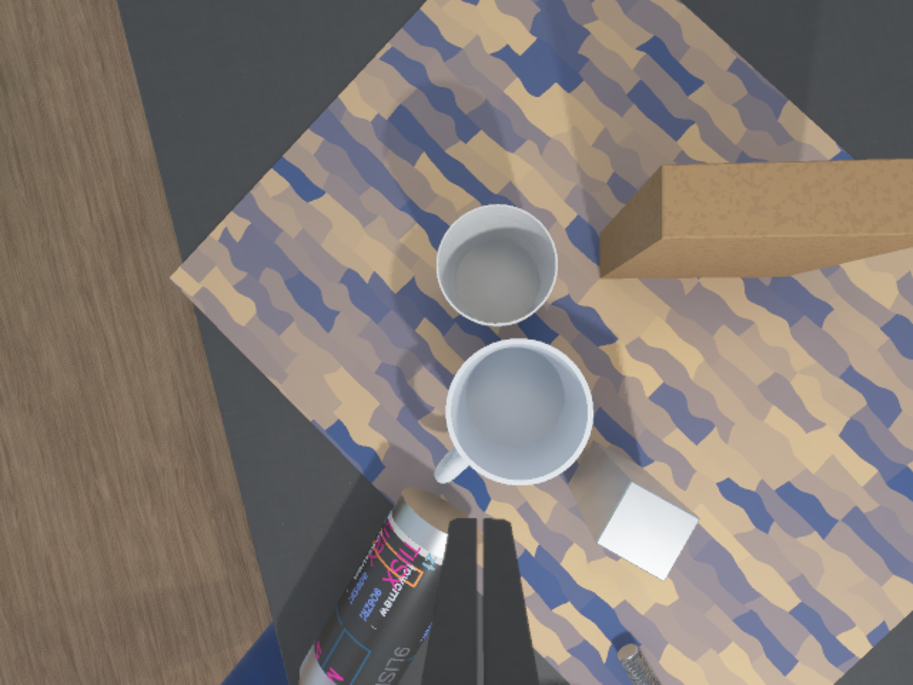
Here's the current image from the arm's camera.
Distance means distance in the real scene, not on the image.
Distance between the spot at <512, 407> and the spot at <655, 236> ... 186 mm
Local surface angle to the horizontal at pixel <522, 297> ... 0°
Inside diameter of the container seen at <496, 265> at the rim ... 66 mm
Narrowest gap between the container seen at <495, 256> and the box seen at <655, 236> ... 40 mm
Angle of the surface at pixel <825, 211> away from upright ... 90°
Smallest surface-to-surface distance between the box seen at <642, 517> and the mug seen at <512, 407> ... 24 mm
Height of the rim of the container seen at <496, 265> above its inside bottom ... 90 mm
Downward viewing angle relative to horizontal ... 86°
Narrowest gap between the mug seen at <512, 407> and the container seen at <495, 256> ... 8 mm
